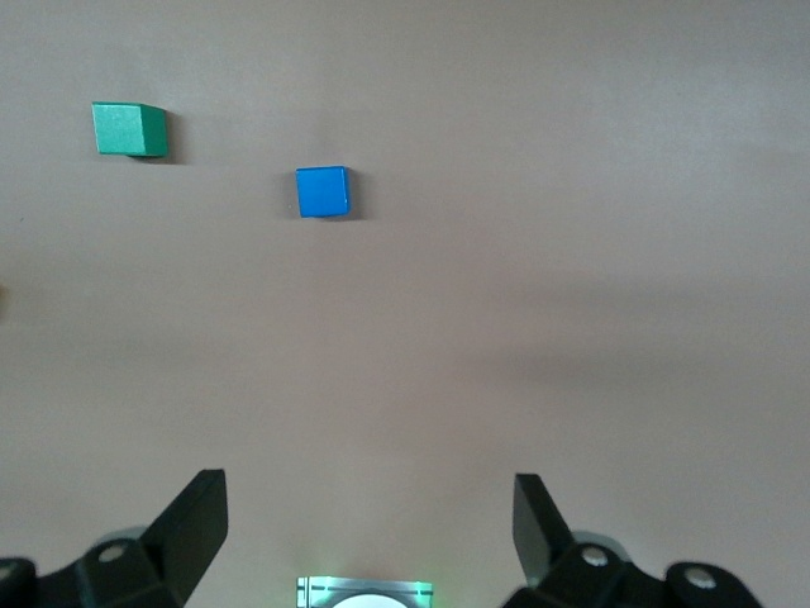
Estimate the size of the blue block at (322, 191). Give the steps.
Real span ≈ 5.4 cm
Opposite edges: (298, 193), (349, 190)
Span in pixels = √((349 - 298)² + (193 - 190)²) = 51 px
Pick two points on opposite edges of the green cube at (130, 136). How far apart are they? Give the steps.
Real span ≈ 5.0 cm
Opposite edges: (130, 103), (130, 155)
Span in pixels = 155 - 103 = 52 px
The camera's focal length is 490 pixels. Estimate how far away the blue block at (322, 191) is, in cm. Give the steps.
Distance = focal length × real span / span in pixels = 490 × 5.4 / 51 = 51.9 cm
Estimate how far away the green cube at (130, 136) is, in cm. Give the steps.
Distance = focal length × real span / span in pixels = 490 × 5.0 / 52 = 47.1 cm
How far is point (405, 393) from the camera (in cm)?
62.4
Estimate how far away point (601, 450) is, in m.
0.650
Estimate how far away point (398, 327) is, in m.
0.600
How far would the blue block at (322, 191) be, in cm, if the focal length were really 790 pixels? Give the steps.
Distance = focal length × real span / span in pixels = 790 × 5.4 / 51 = 83.6 cm
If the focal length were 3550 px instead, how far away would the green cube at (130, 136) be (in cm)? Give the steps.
Distance = focal length × real span / span in pixels = 3550 × 5.0 / 52 = 341.3 cm
